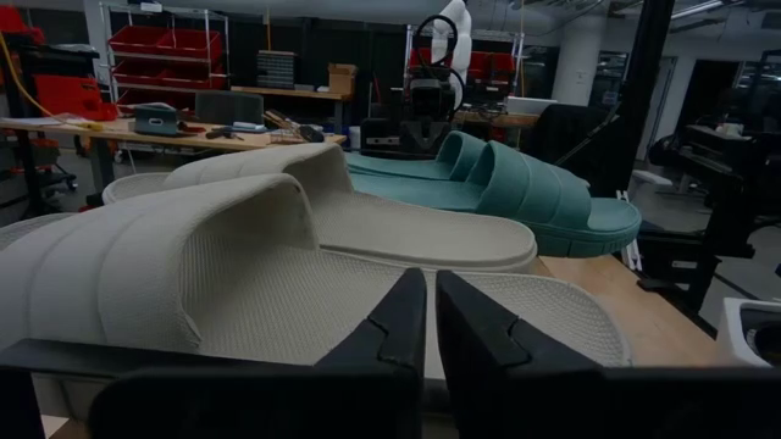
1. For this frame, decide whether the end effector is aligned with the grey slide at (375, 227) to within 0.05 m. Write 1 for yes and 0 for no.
1
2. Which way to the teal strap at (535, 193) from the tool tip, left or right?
Right.
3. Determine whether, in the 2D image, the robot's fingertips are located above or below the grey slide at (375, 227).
Below.
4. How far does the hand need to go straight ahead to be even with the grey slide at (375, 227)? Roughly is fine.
Roughly 0.13 m.
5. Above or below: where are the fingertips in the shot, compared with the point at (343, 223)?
Below.
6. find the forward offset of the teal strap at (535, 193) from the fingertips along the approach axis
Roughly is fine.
Roughly 0.17 m.
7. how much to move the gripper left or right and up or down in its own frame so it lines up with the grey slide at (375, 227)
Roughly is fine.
Left: 0.02 m; down: 0.03 m.
